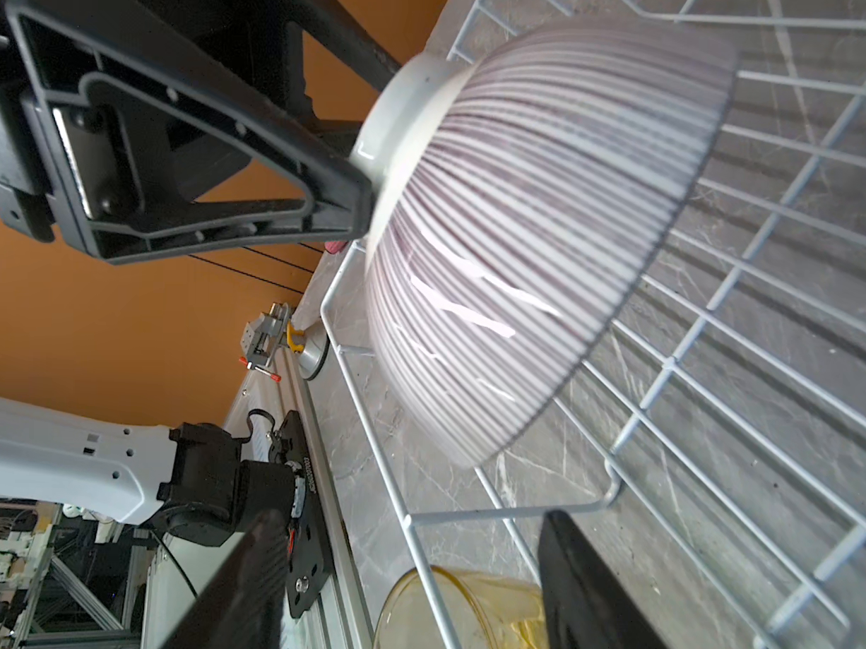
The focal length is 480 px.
How far must you still advance to be level with the purple-grey striped ribbed bowl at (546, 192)?
around 1.1cm
Should the end effector go left or right so it's aligned with the purple-grey striped ribbed bowl?
right
